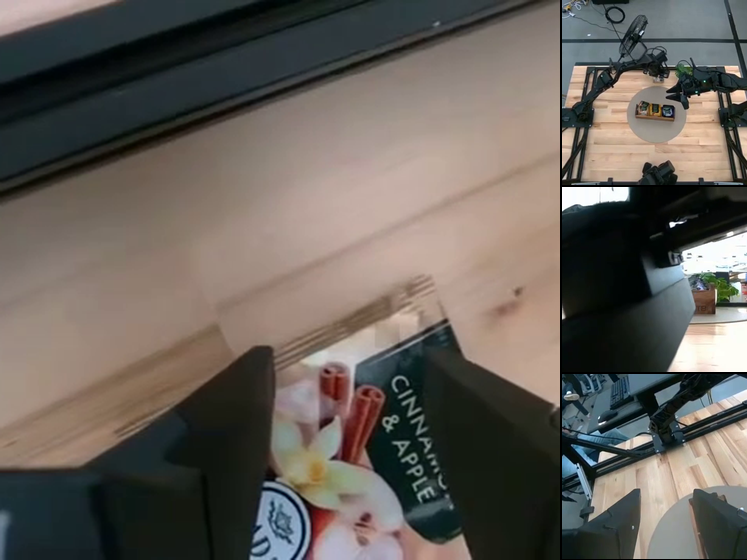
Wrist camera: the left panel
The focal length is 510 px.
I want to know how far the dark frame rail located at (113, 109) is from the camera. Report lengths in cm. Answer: 8.9
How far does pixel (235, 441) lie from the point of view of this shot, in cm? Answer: 7.1
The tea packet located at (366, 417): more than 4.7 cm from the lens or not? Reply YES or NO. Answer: YES
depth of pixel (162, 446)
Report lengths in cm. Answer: 6.5
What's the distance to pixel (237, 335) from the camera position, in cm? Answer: 10.1
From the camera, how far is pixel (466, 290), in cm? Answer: 11.0
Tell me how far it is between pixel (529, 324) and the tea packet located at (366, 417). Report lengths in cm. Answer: 4.5
